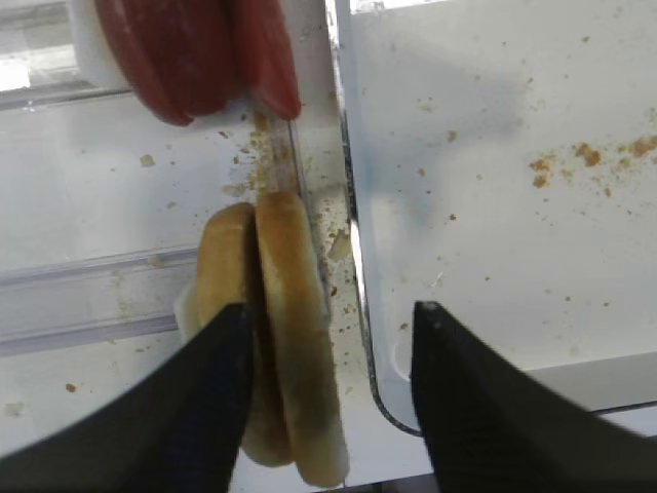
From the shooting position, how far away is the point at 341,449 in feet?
0.438

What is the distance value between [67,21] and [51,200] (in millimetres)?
71

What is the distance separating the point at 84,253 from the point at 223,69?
0.351 feet

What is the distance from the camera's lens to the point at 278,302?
4.82 inches

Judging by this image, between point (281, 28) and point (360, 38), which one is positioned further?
point (360, 38)

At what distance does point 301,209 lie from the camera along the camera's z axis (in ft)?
0.453

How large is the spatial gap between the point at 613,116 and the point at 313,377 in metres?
0.171

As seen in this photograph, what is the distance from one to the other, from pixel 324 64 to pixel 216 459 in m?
0.155

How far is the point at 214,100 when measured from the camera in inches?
6.69

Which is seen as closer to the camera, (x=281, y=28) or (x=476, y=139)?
(x=281, y=28)

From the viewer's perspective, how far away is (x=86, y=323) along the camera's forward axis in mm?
222

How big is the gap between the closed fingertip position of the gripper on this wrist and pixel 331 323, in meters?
0.110

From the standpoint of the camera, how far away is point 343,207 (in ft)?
0.712

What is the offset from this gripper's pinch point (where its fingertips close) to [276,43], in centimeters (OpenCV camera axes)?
(-1.6, -7.8, 2.1)

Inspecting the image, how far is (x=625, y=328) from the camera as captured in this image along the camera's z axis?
0.771 ft

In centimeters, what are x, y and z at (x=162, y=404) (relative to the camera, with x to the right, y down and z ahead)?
(-2.5, 2.7, 7.5)

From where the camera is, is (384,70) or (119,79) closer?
(119,79)

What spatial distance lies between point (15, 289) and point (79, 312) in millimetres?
27

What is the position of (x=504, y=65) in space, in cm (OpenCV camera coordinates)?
(7.0, -6.3, 20.3)

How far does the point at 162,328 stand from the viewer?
224mm

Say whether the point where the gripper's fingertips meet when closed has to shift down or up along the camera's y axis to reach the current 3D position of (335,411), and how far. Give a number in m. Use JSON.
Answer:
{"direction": "down", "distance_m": 0.020}

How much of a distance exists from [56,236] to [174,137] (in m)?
0.065

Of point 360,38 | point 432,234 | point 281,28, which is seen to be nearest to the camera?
point 281,28

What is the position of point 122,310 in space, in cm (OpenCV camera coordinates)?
(-9.1, 3.8, 22.1)

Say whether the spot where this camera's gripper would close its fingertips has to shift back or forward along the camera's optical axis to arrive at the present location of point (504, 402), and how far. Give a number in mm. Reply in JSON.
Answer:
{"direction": "back", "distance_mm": 47}

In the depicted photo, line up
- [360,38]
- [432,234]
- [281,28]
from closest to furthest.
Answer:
[281,28], [360,38], [432,234]

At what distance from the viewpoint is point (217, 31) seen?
15.5cm
